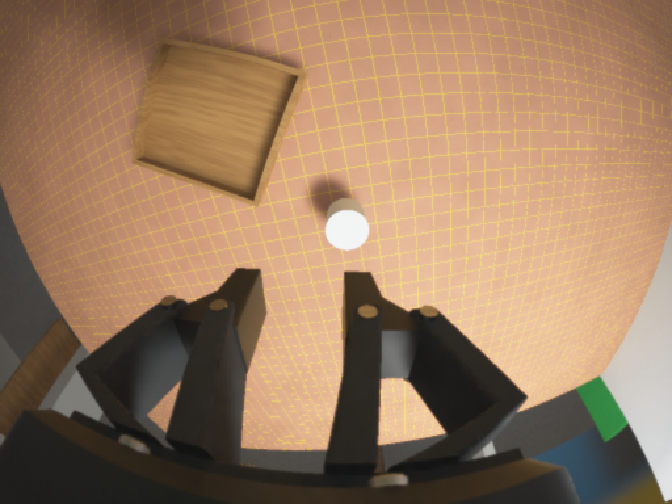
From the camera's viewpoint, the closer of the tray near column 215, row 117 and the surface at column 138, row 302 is the tray near column 215, row 117.
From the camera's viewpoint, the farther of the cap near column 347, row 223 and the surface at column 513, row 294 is the surface at column 513, row 294.
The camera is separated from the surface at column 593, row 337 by 33 cm.
